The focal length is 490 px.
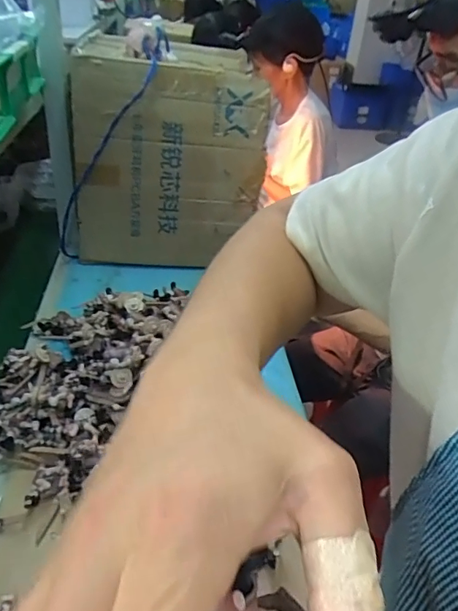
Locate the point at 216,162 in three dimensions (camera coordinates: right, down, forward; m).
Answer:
(-0.025, -0.284, 0.979)

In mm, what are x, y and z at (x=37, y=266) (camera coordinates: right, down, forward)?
(-516, -105, 1330)

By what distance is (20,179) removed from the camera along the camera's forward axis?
3.898 feet

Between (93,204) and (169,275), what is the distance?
0.218 metres

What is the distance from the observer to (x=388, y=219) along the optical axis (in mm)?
265

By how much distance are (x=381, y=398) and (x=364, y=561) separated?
89.6 cm

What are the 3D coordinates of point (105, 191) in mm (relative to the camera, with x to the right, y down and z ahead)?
(-240, -222, 959)

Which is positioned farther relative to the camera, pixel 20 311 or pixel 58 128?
pixel 20 311

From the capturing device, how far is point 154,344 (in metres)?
0.645

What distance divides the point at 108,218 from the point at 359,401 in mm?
632

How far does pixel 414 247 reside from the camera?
25.4cm

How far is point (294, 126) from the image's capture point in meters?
1.449

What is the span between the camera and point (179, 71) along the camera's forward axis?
0.878 metres

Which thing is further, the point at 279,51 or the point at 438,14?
the point at 279,51

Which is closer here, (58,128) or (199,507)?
(199,507)

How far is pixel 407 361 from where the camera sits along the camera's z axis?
0.279 metres

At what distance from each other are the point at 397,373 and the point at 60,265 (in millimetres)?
880

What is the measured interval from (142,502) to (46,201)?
4.044ft

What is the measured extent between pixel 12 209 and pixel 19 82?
560 mm

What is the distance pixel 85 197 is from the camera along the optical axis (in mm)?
965

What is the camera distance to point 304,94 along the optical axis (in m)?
1.519

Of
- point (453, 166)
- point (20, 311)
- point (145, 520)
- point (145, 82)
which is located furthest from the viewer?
point (20, 311)

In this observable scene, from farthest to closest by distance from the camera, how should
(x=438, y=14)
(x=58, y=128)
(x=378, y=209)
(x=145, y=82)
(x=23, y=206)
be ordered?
(x=23, y=206) → (x=58, y=128) → (x=145, y=82) → (x=438, y=14) → (x=378, y=209)
